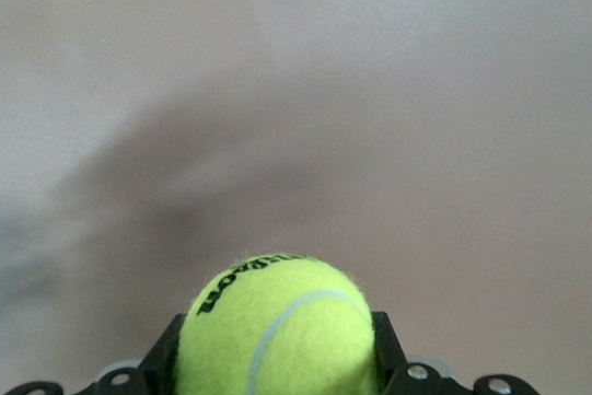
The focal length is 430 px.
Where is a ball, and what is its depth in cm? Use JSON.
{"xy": [276, 345], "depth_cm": 12.0}
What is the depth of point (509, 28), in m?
0.42
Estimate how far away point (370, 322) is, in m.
0.14
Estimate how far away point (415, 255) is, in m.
0.51
